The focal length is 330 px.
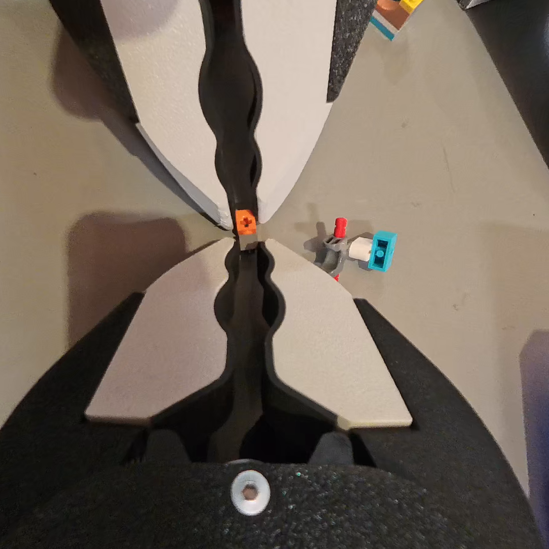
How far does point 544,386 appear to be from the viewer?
0.179m

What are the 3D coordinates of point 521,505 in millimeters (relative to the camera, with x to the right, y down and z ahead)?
(39, 37, 58)

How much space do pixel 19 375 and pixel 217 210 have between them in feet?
0.322

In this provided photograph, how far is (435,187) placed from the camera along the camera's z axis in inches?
7.05

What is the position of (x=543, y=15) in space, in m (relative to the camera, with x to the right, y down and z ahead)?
(0.168, -0.165, 0.216)

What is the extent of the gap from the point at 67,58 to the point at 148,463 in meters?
0.170

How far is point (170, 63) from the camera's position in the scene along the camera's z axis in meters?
0.093

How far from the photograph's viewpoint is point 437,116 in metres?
0.185

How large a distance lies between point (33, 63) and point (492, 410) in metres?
0.265

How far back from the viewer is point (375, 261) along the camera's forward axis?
15.7cm

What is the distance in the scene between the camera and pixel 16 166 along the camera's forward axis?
0.128 metres

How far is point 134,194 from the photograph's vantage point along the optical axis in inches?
5.47

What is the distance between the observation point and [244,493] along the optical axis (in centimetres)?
5.4

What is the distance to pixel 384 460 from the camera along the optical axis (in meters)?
0.061

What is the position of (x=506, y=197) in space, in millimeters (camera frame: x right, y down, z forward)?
(125, -43, 189)
